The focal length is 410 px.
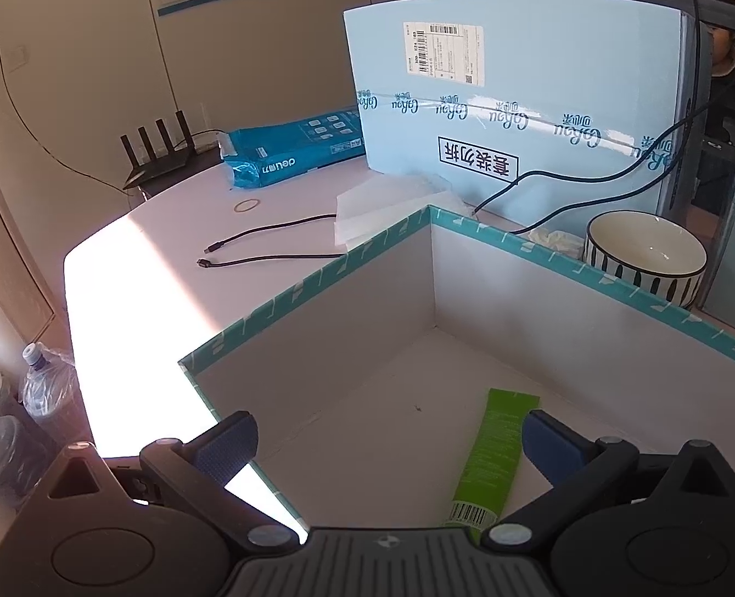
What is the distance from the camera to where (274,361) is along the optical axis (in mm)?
239

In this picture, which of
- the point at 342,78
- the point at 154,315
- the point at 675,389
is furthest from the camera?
the point at 342,78

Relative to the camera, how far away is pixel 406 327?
32.1 cm

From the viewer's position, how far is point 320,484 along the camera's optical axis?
0.251 meters

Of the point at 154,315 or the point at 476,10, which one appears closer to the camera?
the point at 476,10

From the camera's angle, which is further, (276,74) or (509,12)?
(276,74)

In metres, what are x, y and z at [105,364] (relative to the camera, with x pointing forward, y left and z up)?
(0.385, 0.293, -0.069)

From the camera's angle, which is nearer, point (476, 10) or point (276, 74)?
point (476, 10)

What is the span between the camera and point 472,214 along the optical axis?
444 mm

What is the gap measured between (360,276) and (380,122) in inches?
16.14

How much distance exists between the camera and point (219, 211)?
2.092ft

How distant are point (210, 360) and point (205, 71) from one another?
5.977 feet

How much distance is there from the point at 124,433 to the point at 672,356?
0.419 metres

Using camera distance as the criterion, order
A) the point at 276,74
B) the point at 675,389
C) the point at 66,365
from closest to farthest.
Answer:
the point at 675,389 < the point at 66,365 < the point at 276,74

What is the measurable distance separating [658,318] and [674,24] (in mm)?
244

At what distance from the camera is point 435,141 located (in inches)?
20.22

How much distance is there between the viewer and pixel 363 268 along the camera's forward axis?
0.857 feet

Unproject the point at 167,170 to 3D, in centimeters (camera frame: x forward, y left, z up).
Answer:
(133.9, 73.9, 47.5)

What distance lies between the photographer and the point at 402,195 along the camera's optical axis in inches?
19.85

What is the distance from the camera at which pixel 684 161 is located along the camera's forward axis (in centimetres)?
29.2

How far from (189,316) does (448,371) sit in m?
0.285

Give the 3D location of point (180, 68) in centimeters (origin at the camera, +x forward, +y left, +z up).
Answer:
(146.1, 82.8, 101.1)

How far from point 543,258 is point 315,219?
375 mm
